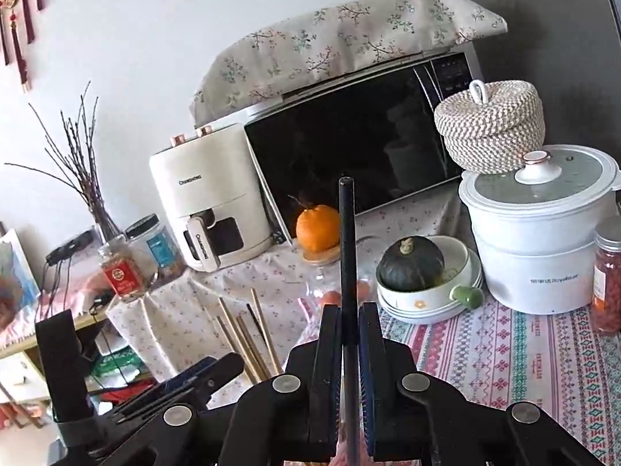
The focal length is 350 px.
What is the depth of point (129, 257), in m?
0.722
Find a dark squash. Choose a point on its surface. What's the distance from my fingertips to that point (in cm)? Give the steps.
Where the fingertips would meet: pixel (355, 321), depth ≈ 12.9 cm
Dark squash: pixel (411, 264), depth ≈ 51.1 cm
Forward = object depth − fingertip depth = 51.1 − 12.9 = 38.2 cm
Right of the fingertips ≈ 8.6 cm
Down from the fingertips ≈ 2.3 cm
Distance = √(forward² + right² + down²) = √(38.2² + 8.6² + 2.3²) = 39.2 cm
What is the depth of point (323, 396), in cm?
8.0
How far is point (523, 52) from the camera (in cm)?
66.0
